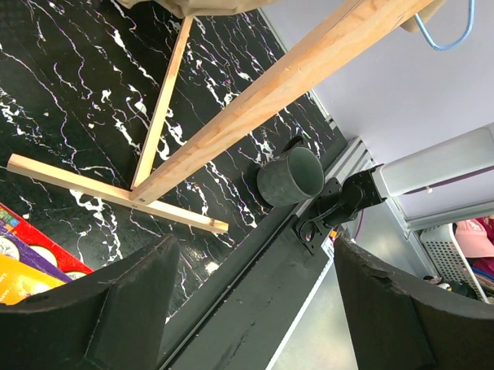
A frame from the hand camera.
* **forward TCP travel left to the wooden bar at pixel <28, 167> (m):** 0.154
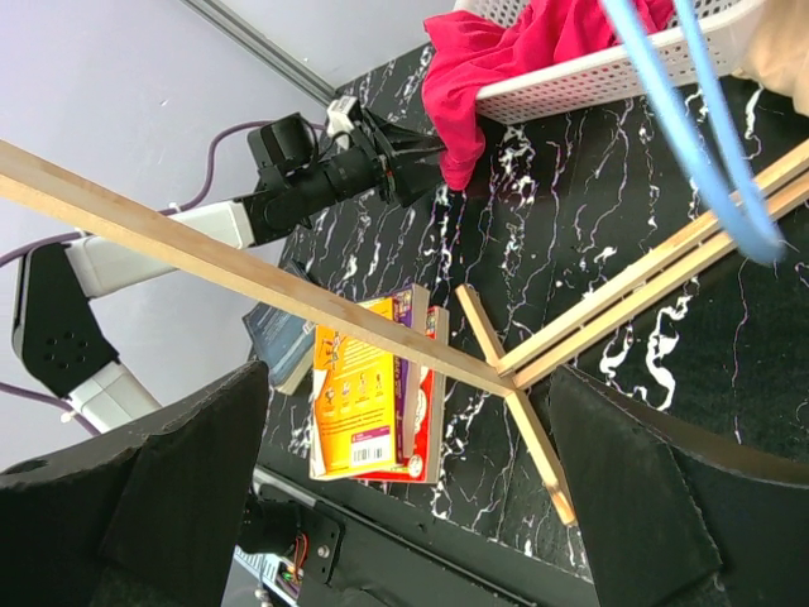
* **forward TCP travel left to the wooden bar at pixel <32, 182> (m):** 0.101
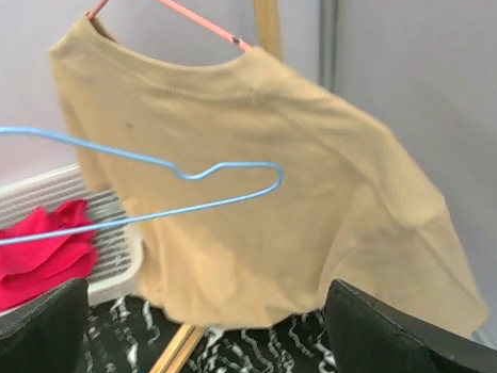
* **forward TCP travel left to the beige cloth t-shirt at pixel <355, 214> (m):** 0.120
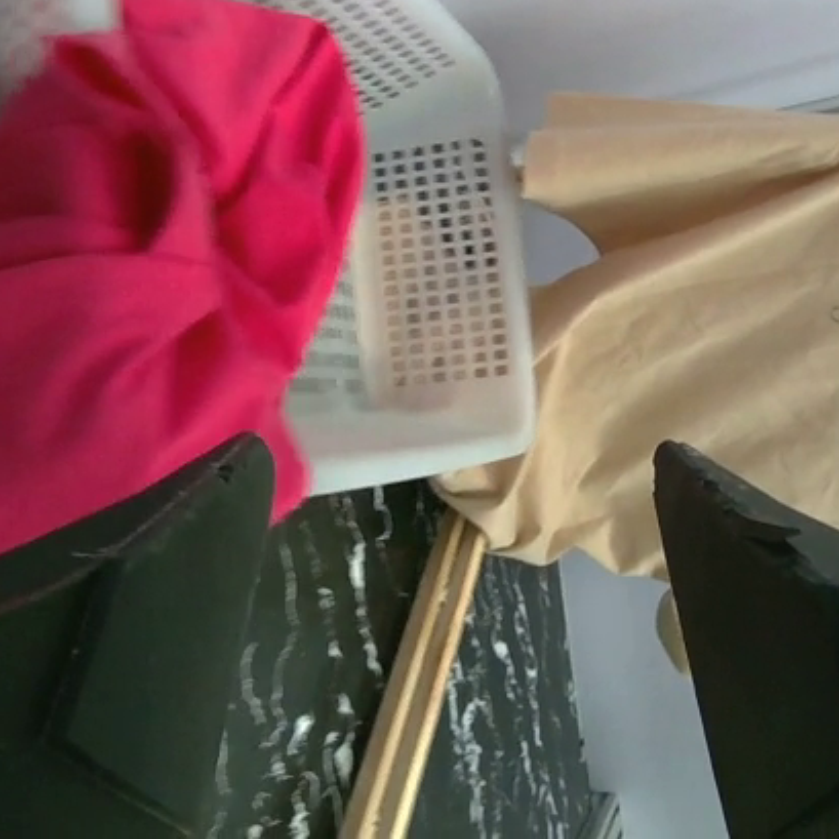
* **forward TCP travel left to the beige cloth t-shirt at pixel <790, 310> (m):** 0.276
